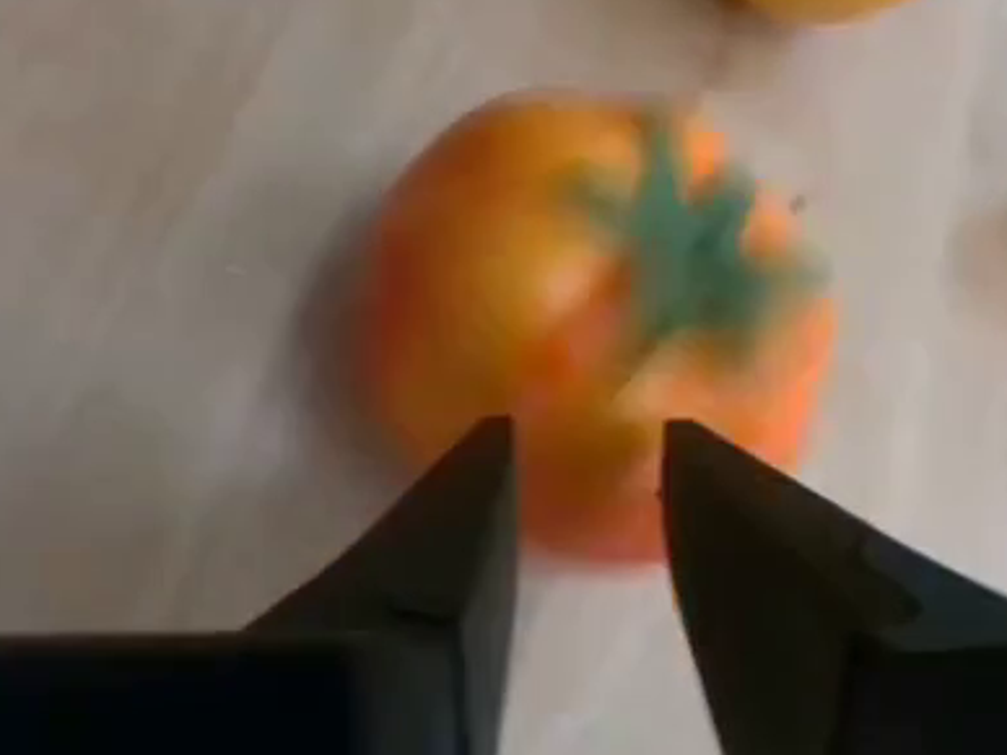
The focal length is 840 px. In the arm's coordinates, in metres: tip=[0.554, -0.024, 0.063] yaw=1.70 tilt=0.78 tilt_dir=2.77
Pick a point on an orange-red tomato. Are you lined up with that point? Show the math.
Orange-red tomato: at (590, 335)
Going straight down, the gripper lands at: (565, 463)
Gap right in the picture ≈ 0.000 m
Gap up in the picture ≈ 0.016 m
Picture right, in the arm's axes = (cos(yaw), sin(yaw)) = (cos(1.70), sin(1.70)) = (-0.129, 0.992)
Picture up, in the arm's axes = (-sin(yaw), cos(yaw)) = (-0.992, -0.129)
Move = gap right · picture right + gap up · picture up = 0.000 · (-0.129, 0.992) + 0.016 · (-0.992, -0.129) = (-0.016, -0.002) m
New position = tip + move = (0.554, -0.024) + (-0.016, -0.002) = (0.538, -0.026) m
Distance to move = √((-0.016)² + (-0.002)²) = 0.016 m
Lined up (within 0.02 m)? 0.016 < 0.02, so yes
